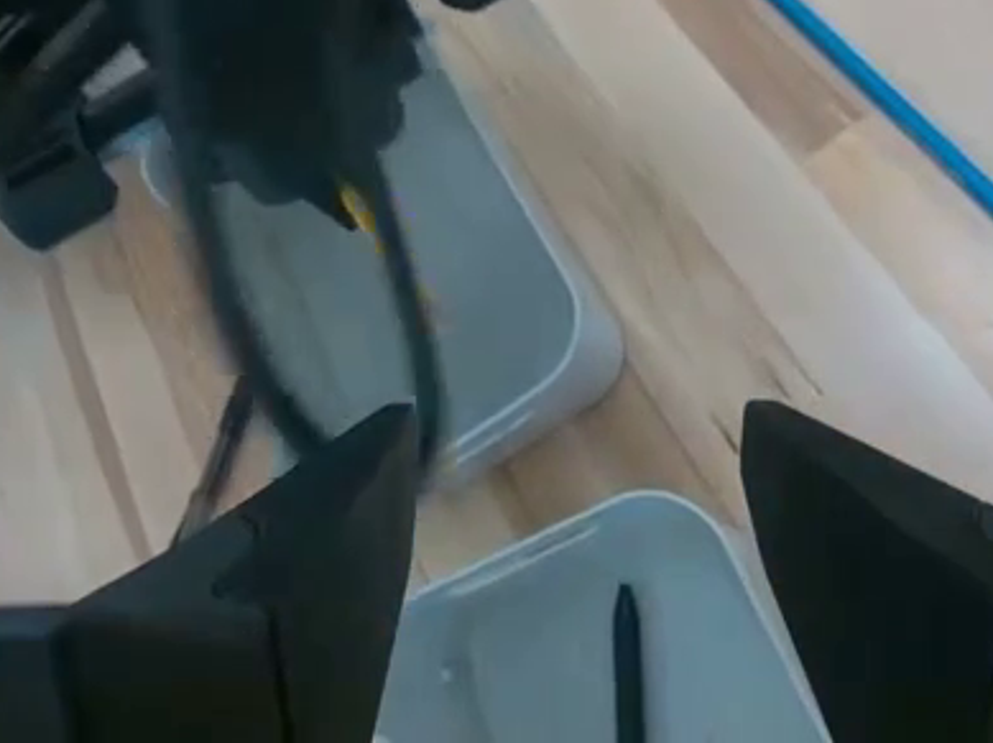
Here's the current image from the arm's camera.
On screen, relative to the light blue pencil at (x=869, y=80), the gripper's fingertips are lower.
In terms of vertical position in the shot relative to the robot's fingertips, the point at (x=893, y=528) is further down.
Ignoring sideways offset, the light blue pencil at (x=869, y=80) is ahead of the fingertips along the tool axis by 22.1 cm.
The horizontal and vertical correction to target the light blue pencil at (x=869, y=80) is 12.7 cm right and 2.0 cm up.
